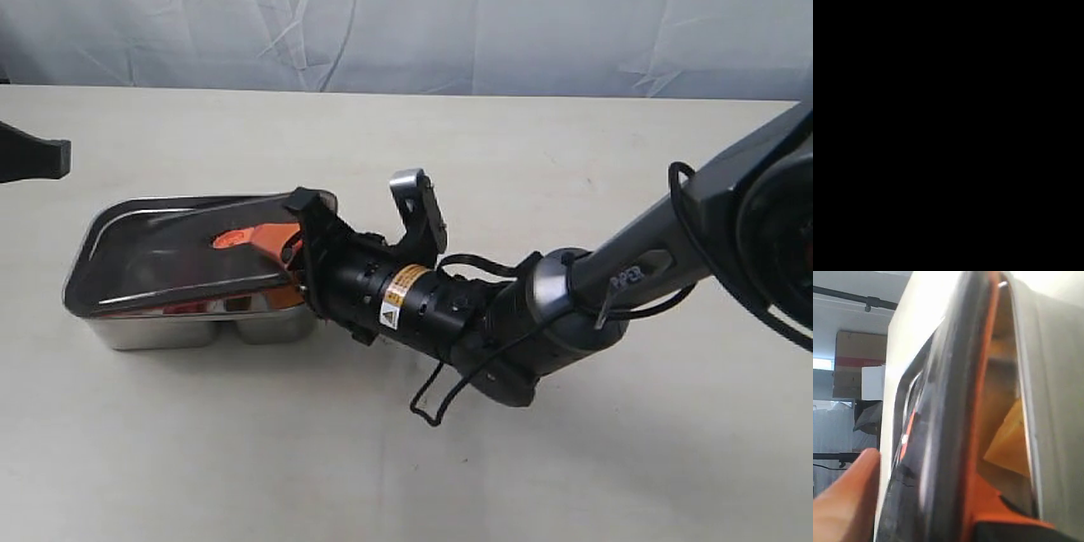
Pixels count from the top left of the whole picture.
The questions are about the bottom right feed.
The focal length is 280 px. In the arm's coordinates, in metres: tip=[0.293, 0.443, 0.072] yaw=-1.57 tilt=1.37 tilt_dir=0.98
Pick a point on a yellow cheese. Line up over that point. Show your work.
Yellow cheese: pixel (1010, 440)
Going straight down, the gripper lands at: (1083, 470)
Gap right in the picture ≈ 0.000 m
Gap up in the picture ≈ 0.013 m
Picture right, in the arm's axes = (cos(yaw), sin(yaw)) = (cos(-1.57), sin(-1.57)) = (0.001, -1.000)
Picture up, in the arm's axes = (-sin(yaw), cos(yaw)) = (1.000, 0.001)
Move = gap right × picture right + gap up × picture up = 0.000 × (0.001, -1.000) + 0.013 × (1.000, 0.001) = (0.013, 0.000) m
New position = tip + move = (0.293, 0.443) + (0.013, 0.000) = (0.306, 0.443) m
Length of the move = √(0.013² + 0.000²) = 0.013 m
Already lined up (within 0.02 m)? 0.013 < 0.02, so yes
